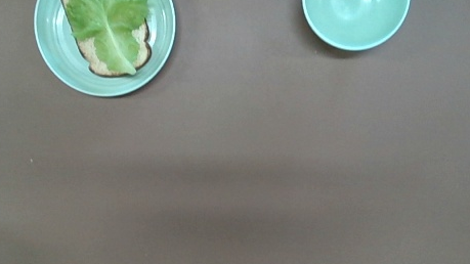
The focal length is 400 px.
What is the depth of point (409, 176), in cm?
56.5
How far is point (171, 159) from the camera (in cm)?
58.3
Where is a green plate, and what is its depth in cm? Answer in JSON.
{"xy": [57, 47], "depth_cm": 56.4}
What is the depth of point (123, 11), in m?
0.539
